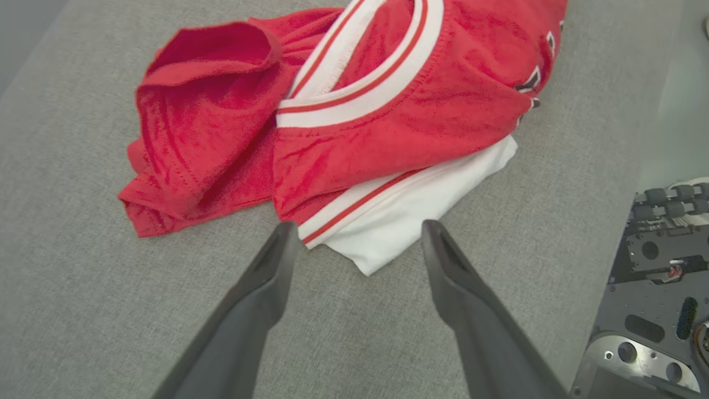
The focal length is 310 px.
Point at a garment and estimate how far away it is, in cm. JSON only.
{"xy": [408, 93], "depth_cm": 17.5}
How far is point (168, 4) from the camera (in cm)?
24.0
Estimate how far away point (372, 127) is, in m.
0.18
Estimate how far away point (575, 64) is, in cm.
23.5
